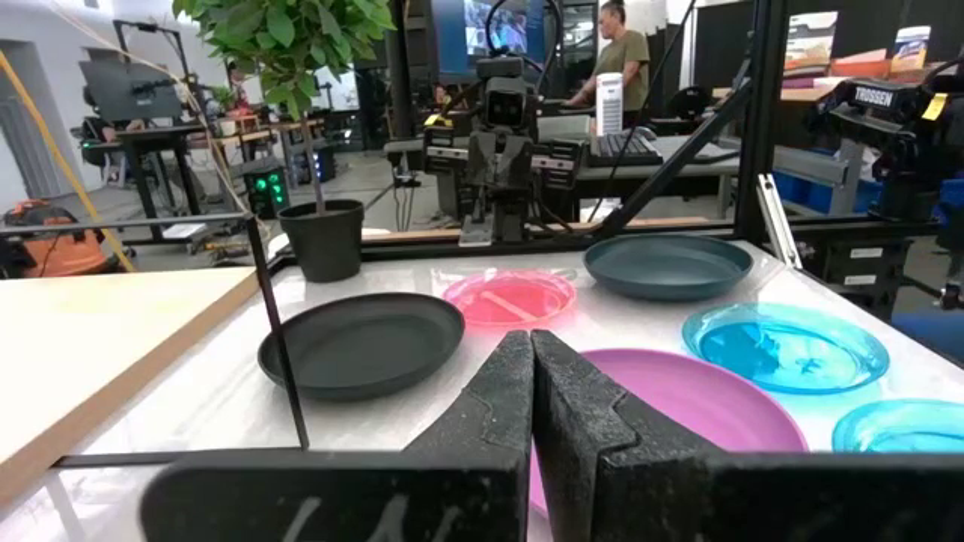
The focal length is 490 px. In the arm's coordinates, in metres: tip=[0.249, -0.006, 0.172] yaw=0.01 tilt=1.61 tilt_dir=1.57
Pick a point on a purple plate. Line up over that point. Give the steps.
Purple plate: at (714, 404)
Going straight down, the gripper lands: below the picture
Error right in the picture: about 0.144 m
Error up in the picture: about 0.208 m
Picture right, in the arm's axes = (cos(yaw), sin(yaw)) = (cos(0.01), sin(0.01)) = (1.000, 0.010)
Picture up, in the arm's axes = (-sin(yaw), cos(yaw)) = (-0.010, 1.000)
Move = error right * picture right + error up * picture up = 0.144 * (1.000, 0.010) + 0.208 * (-0.010, 1.000) = (0.142, 0.209) m
New position = tip + move = (0.249, -0.006) + (0.142, 0.209) = (0.391, 0.203) m
Distance to move = sqrt(0.142^2 + 0.209^2) = 0.253 m
Lined up before moving (within 0.02 m)? 0.253 >= 0.02, so no
